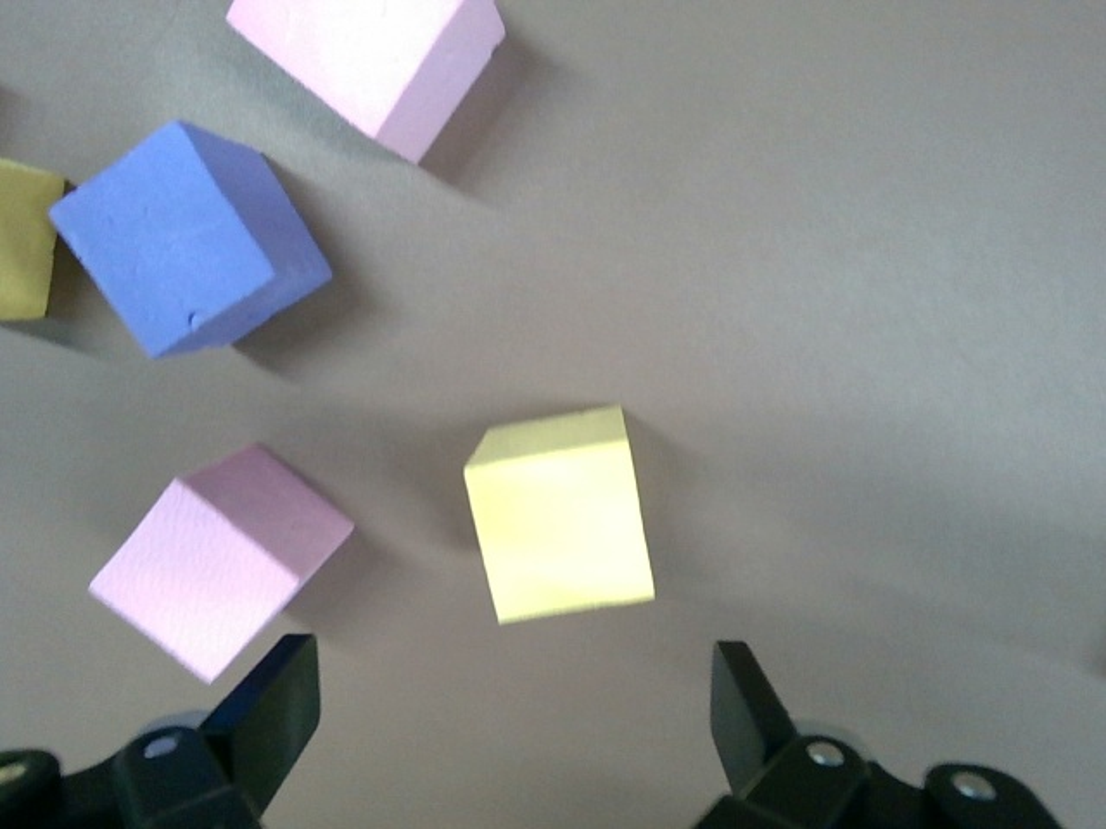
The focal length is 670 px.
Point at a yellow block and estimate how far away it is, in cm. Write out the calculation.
Location: (28, 190)
Edges: (32, 168), (32, 318)
Apparent size = 318 − 168 = 150 px
Physical size ≈ 6.3 cm
Distance = focal length × physical size ÷ apparent size = 670 × 6.3 ÷ 150 = 28.1 cm
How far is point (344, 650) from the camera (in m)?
0.322
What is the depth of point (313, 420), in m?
0.300
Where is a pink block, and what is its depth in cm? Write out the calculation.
Location: (235, 536)
Edges: (156, 503), (281, 607)
Apparent size = √((281 − 156)² + (607 − 503)²) = 163 px
Physical size ≈ 5.9 cm
Distance = focal length × physical size ÷ apparent size = 670 × 5.9 ÷ 163 = 24.3 cm
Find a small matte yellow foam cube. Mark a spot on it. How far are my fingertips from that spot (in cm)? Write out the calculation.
Where the fingertips would meet: at (516, 675), depth ≈ 16.4 cm
Small matte yellow foam cube: at (550, 484), depth ≈ 23.4 cm
Forward = object depth − fingertip depth = 23.4 − 16.4 = 7.0 cm
Right of the fingertips ≈ 0.8 cm
Down from the fingertips ≈ -4.0 cm
Straight-line distance = √(forward² + right² + down²) = √(7.0² + 0.8² + (-4.0)²) = 8.1 cm
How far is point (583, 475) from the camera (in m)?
0.232
